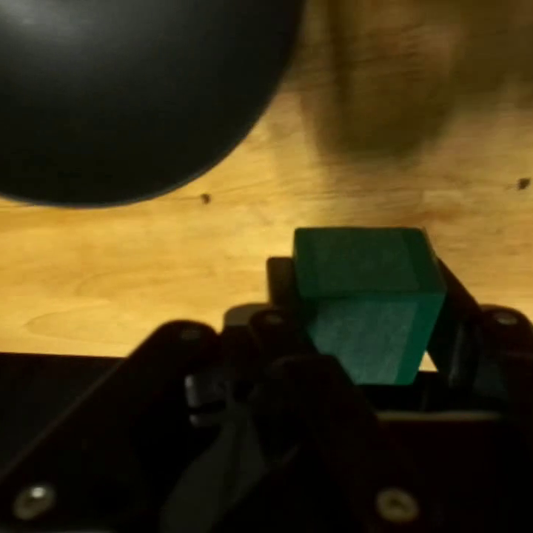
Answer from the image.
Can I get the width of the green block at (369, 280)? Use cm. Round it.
4
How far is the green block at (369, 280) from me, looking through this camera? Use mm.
142
